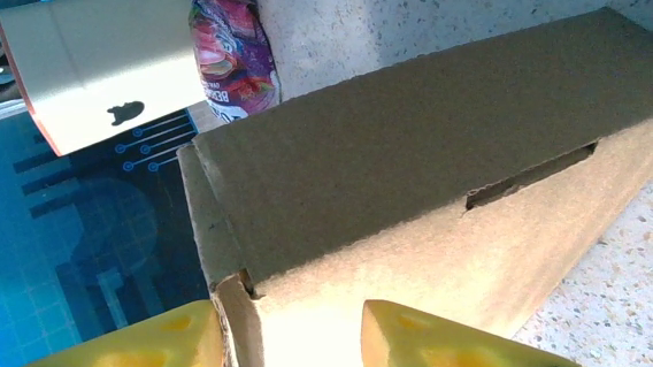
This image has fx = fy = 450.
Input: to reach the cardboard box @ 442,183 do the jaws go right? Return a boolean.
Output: true
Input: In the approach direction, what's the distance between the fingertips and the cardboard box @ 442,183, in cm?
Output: 1.4cm
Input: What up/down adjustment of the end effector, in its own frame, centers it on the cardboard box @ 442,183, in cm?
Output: up 2.6cm
